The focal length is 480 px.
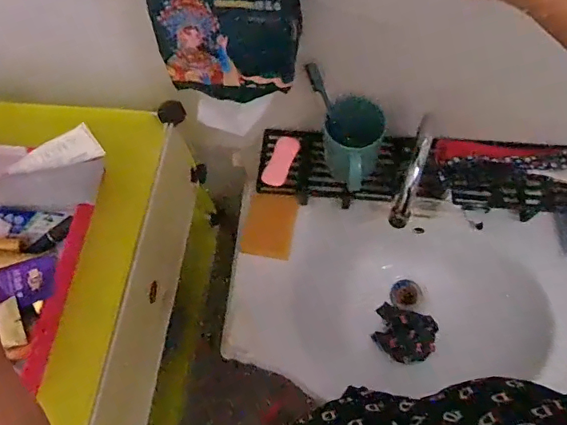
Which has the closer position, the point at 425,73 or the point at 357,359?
the point at 357,359

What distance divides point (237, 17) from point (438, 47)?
535 mm

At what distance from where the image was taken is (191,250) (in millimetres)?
755

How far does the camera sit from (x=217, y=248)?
78.3 cm

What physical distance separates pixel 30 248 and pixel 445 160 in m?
0.57

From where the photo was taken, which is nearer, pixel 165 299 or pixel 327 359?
pixel 165 299

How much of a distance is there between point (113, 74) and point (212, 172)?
0.691ft

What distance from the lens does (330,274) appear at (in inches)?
31.13

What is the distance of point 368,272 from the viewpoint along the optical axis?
0.80m

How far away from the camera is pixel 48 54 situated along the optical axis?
26.22 inches

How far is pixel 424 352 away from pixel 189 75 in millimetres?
576

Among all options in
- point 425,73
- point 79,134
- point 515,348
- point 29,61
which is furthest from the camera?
point 425,73

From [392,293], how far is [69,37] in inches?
24.82

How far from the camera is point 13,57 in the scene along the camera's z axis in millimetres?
651

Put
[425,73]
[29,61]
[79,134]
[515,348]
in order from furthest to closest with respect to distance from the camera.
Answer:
[425,73] → [515,348] → [29,61] → [79,134]

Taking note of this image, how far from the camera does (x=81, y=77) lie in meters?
0.70

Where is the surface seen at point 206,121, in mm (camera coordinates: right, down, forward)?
(-95, -114, 591)

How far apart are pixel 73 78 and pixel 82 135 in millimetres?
176

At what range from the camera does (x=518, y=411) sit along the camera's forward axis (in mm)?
310

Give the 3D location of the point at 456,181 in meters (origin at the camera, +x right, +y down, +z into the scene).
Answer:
(0.253, -0.045, 0.696)

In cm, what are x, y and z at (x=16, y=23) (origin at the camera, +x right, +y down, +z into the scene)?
(-35.5, -25.1, 63.2)

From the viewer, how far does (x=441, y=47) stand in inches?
33.81
